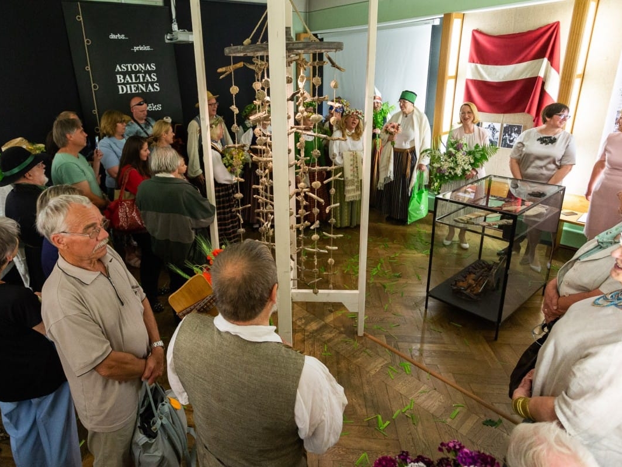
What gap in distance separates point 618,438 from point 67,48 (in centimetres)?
585

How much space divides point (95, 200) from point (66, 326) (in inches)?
82.2

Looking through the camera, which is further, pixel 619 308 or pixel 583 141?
pixel 583 141

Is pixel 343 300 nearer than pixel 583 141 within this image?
Yes

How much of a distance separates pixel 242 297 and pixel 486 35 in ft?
18.3

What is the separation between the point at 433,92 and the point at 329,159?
1945 millimetres

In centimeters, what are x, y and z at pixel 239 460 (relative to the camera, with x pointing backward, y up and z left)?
(-136, -73, 23)

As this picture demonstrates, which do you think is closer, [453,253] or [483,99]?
[453,253]

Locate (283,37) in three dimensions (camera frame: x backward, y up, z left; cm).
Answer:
(-217, 101, 14)

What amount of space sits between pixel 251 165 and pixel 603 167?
383 cm

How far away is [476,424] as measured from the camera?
255 cm

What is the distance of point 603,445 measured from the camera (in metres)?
1.31

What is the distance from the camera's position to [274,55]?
220 centimetres

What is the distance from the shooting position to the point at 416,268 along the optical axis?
15.3 feet

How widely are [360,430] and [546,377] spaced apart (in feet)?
4.46

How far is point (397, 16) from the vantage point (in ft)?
20.4

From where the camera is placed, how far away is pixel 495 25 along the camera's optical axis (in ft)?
17.6

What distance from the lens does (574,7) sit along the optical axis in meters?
4.55

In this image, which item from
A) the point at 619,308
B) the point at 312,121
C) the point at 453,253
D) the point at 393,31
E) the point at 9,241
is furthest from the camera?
the point at 393,31

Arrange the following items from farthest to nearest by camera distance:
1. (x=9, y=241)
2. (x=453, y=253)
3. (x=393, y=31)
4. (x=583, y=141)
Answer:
1. (x=393, y=31)
2. (x=583, y=141)
3. (x=453, y=253)
4. (x=9, y=241)

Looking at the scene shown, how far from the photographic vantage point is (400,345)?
3365mm

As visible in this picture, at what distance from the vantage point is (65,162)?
130 inches

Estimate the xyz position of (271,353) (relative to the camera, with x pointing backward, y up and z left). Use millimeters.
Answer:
(-1210, -346, 112)
